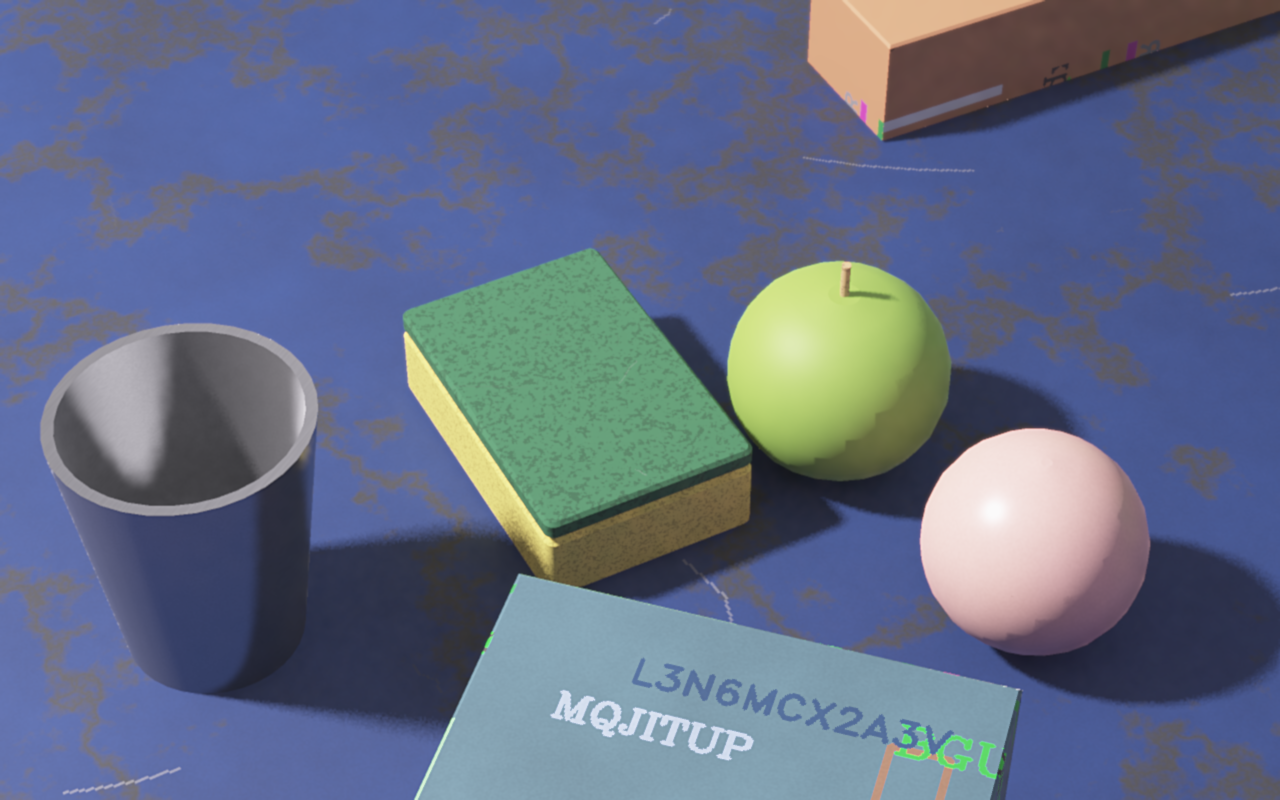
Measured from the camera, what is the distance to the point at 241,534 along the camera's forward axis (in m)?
0.598

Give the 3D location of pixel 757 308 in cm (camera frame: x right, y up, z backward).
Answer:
(3.1, 2.4, -67.9)

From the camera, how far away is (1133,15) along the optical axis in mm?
822

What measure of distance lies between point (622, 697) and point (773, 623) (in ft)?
0.416

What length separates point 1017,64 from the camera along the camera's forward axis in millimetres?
811

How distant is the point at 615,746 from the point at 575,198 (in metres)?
0.288

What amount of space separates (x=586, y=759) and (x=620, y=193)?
0.293 meters

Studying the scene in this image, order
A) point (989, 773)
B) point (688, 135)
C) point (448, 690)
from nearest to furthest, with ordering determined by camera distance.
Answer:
1. point (989, 773)
2. point (448, 690)
3. point (688, 135)

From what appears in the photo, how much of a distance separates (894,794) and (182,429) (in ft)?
0.726

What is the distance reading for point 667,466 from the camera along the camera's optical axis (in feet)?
2.170

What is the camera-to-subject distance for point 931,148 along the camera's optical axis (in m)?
0.803

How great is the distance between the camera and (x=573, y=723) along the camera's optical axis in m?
0.535

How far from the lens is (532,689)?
0.541m

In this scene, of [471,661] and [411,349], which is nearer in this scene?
[471,661]

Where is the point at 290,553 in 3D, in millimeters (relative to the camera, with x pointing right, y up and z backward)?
(-85, -37, -621)

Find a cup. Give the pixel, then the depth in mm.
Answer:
(185,445), 650 mm

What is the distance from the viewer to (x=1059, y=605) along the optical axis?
61.8 centimetres
